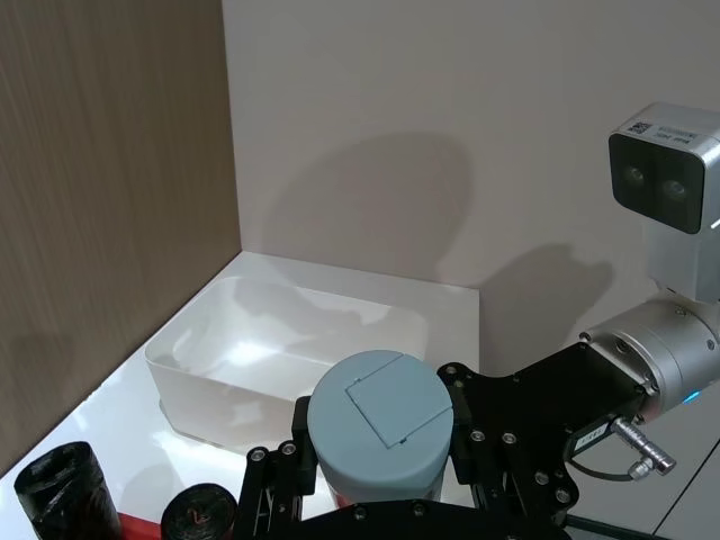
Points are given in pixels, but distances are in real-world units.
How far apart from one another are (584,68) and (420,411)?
68.4cm

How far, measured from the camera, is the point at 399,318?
23.51 inches

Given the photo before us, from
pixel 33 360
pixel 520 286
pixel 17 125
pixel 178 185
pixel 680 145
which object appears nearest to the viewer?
pixel 680 145

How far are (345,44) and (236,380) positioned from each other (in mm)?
549

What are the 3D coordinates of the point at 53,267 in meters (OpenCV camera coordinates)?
(-0.346, 0.004, 0.492)

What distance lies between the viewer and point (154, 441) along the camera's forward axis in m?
0.520

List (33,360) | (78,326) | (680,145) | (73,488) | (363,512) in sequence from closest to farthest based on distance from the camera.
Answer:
(363,512) < (680,145) < (73,488) < (33,360) < (78,326)

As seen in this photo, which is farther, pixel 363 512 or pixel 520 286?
pixel 520 286

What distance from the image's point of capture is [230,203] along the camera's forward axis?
872 millimetres

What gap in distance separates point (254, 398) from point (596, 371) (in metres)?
0.324

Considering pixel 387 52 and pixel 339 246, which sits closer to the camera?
pixel 387 52

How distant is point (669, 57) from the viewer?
0.629m

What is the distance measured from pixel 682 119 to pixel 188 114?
2.233 ft

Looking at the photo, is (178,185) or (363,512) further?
(178,185)

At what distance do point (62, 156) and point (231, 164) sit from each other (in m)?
0.388

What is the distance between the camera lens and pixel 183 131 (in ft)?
2.257

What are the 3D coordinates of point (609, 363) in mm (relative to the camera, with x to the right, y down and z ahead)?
(131, 53, 234)

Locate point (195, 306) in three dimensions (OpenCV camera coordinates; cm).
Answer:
(-21.6, 5.6, 57.2)

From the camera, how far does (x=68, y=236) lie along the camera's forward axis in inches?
19.91

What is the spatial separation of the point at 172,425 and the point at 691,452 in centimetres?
102.6

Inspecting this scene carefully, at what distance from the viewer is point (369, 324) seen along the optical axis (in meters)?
0.612

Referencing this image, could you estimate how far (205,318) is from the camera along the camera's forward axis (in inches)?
23.47

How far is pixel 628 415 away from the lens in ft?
0.725
